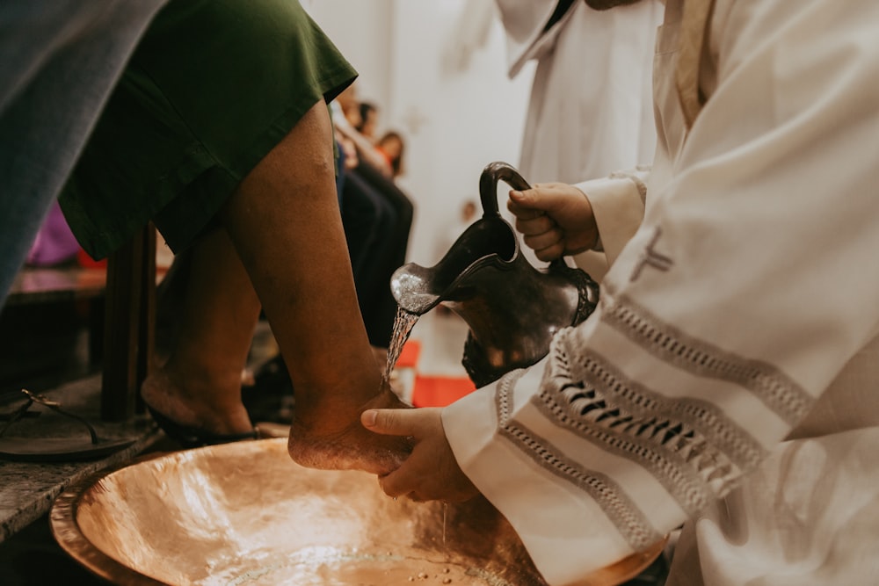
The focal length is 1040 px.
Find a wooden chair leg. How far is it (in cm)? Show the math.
Location: (127, 324)
Edge pixels: (117, 419), (145, 227)
Size in the image = sqrt((145 - 117)^2 + (419 - 227)^2) = 194 px
Actual size: about 23.9 cm
Depth = focal length * actual size / size in the image = 1040 * 23.9 / 194 = 128.1 cm
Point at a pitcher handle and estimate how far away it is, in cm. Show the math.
Location: (492, 192)
Edge pixels: (485, 165), (556, 268)
Size in the image = sqrt((556 - 485)^2 + (268 - 165)^2) = 125 px
Actual size: about 11.6 cm
Depth = focal length * actual size / size in the image = 1040 * 11.6 / 125 = 96.5 cm
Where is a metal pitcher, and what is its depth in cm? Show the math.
Location: (498, 289)
Edge pixels: (458, 238), (546, 354)
Size in the image = sqrt((546 - 458)^2 + (354 - 238)^2) = 146 px
Actual size: about 13.3 cm
Depth = focal length * actual size / size in the image = 1040 * 13.3 / 146 = 94.7 cm
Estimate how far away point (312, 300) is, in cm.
92.8
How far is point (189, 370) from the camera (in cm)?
119.2
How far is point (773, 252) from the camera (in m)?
0.711
